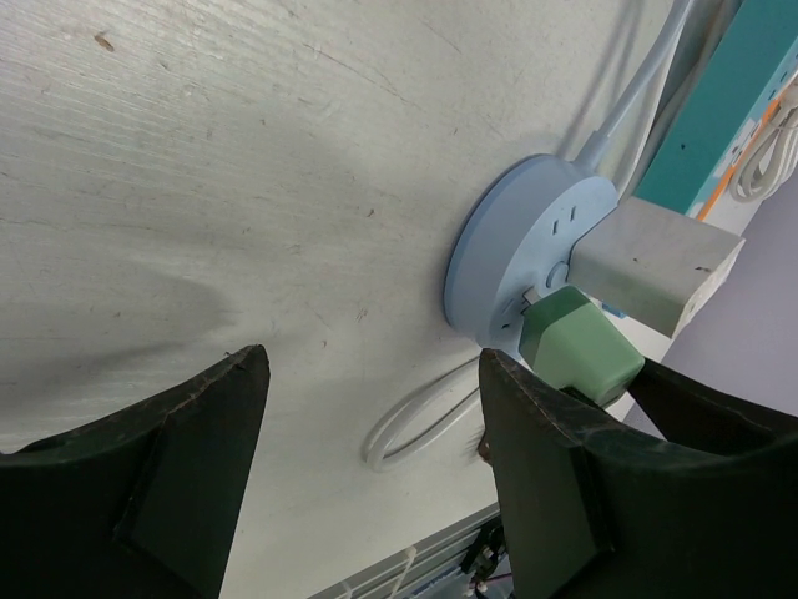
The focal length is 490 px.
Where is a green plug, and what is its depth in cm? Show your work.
Pixel: (571, 346)
Edges: (531, 305), (621, 395)
Span in the image = sqrt((621 - 531)^2 + (395 - 305)^2) = 127 px
Physical span: about 5.2 cm
Distance = focal length * physical span / span in the image = 490 * 5.2 / 127 = 20.1 cm
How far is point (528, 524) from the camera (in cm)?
9.7
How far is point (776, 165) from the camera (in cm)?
43.8
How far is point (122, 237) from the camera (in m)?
0.124
